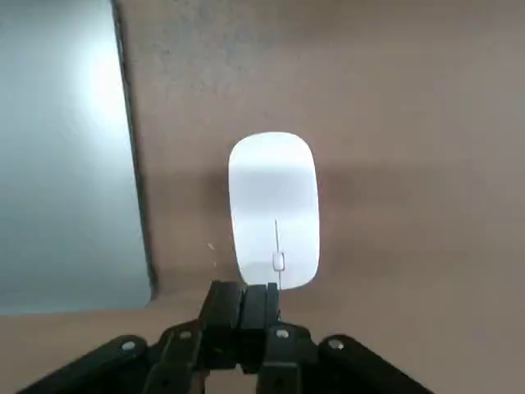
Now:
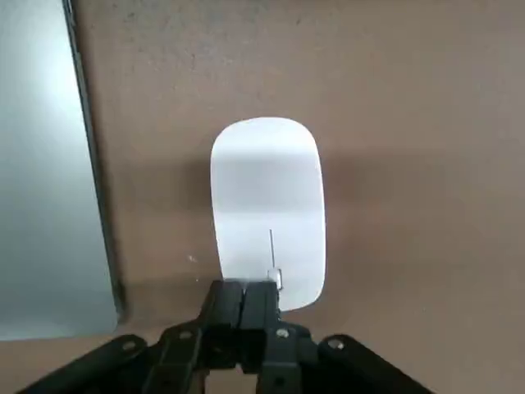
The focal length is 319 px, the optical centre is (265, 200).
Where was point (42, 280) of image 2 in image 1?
[91, 262]
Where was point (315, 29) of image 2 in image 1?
[313, 63]
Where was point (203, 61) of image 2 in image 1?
[223, 88]
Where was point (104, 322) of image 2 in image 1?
[139, 298]
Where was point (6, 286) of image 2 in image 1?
[63, 266]
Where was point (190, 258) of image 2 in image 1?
[210, 245]
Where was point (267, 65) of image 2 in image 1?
[274, 91]
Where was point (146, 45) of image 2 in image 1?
[178, 75]
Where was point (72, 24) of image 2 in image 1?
[122, 60]
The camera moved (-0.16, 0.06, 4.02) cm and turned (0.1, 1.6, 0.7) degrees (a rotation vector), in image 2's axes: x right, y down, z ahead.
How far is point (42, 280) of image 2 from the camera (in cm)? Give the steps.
Same point in image 1: (91, 262)
Lens distortion: small
With the camera's turn undone = (91, 262) rotated by (-0.1, -1.6, -0.7) degrees = (80, 266)
Disparity in x = 80 - 42 = 38 px
Pixels from centre = 80 - 265 = -185 px
Depth = (focal length · move right - pixels from centre · move ahead) / disparity = (319 · (-0.16) - (-185) · 4.02) / 38 = (-51.04 - (-743.7)) / 38 = 692.66 / 38 = 18.2 cm
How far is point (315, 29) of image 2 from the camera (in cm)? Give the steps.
Same point in image 1: (313, 63)
Lens distortion: small
With the camera's turn undone = (313, 63) rotated by (-0.1, -1.6, -0.7) degrees = (302, 64)
Disparity in y = 64 - 29 = 35 px
Pixels from centre = 64 - 200 = -136 px
Depth = (focal length · move down - pixels from centre · move ahead) / disparity = (319 · 0.06 - (-136) · 4.02) / 35 = (19.14 - (-546.72)) / 35 = 565.86 / 35 = 16.2 cm
